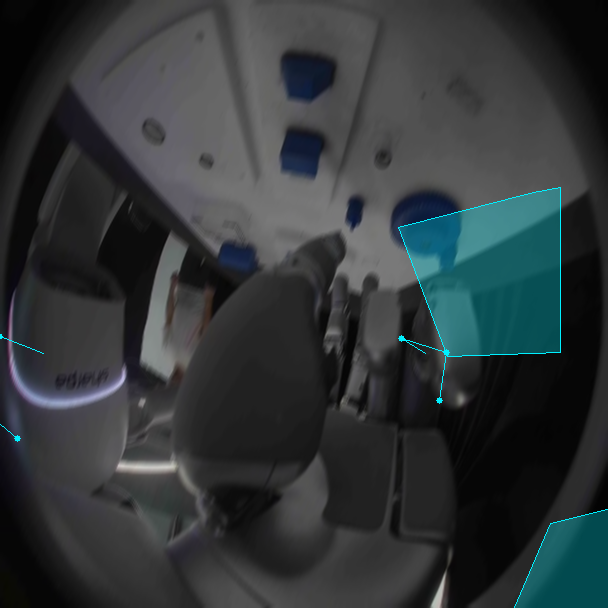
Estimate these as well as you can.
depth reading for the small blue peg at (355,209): 127 mm
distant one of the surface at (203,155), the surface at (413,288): the surface at (413,288)
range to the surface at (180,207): 189 mm
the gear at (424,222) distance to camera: 102 mm
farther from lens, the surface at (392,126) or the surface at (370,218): the surface at (370,218)
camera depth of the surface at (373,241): 174 mm
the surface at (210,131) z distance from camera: 80 mm
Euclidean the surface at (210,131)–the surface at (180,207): 160 mm
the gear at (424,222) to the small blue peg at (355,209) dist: 55 mm
